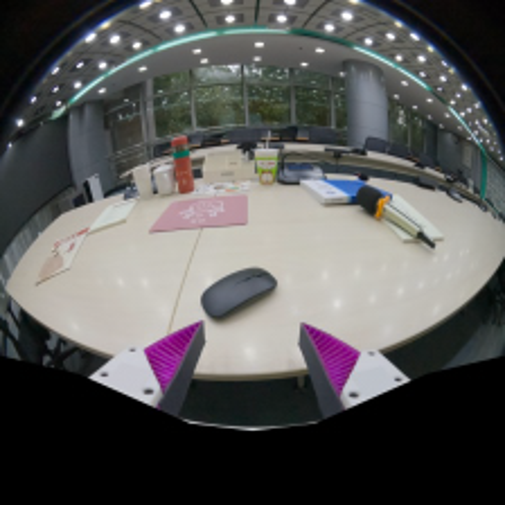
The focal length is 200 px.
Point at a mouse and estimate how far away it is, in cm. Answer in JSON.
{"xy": [237, 291], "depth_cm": 25.8}
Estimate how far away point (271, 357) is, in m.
0.201
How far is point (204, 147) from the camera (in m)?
2.751
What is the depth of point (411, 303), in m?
0.230
